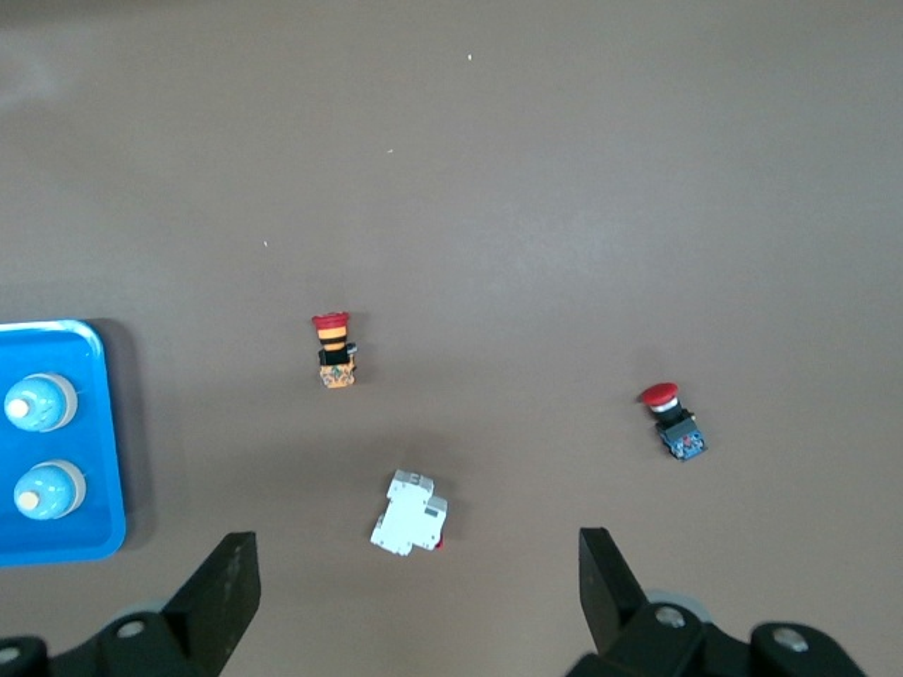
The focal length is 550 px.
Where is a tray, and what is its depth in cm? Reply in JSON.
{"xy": [88, 430], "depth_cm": 60.9}
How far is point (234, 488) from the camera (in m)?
0.61
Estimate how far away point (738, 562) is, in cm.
60.5
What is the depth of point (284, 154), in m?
0.58
